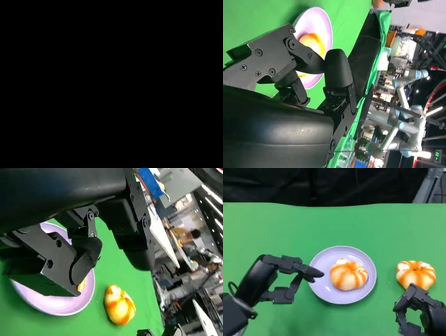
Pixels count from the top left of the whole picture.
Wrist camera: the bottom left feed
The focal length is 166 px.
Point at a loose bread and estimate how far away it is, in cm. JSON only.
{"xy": [119, 304], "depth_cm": 40.8}
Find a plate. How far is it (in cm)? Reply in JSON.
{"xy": [56, 306], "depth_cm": 29.3}
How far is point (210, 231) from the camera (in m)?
5.20
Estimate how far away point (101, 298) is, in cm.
41.8
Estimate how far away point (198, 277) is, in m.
2.60
